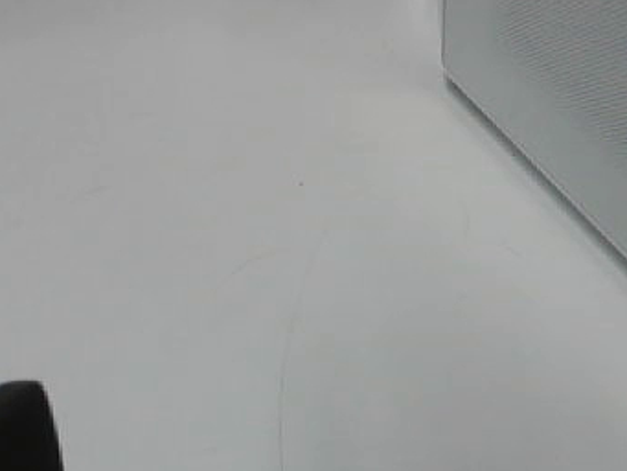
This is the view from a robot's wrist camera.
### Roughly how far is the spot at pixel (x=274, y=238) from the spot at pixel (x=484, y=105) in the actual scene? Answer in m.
About 0.144 metres

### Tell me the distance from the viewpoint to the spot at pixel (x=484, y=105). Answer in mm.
About 513 millimetres

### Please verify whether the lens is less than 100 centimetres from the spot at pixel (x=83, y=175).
Yes

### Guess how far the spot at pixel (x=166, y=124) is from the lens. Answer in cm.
About 54.8 centimetres

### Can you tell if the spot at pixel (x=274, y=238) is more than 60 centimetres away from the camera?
No

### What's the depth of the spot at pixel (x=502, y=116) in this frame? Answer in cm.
About 50.0 centimetres

